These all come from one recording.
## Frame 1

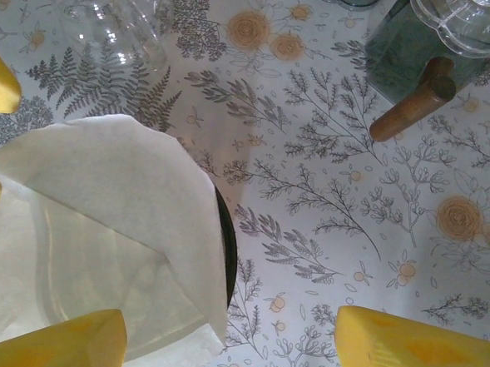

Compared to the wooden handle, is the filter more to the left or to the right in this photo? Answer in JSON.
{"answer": "left"}
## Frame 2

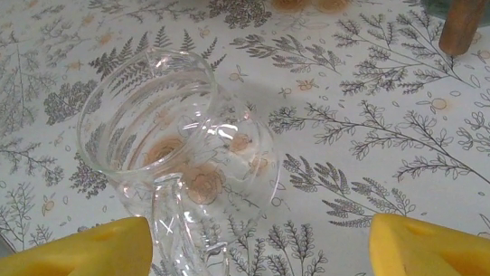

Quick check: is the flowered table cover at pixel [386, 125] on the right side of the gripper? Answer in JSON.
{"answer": true}
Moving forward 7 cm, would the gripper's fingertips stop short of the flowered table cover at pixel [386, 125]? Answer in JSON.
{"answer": true}
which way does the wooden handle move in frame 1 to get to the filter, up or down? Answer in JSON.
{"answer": "down"}
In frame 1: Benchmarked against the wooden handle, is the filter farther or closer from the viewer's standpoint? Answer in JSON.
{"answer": "closer"}
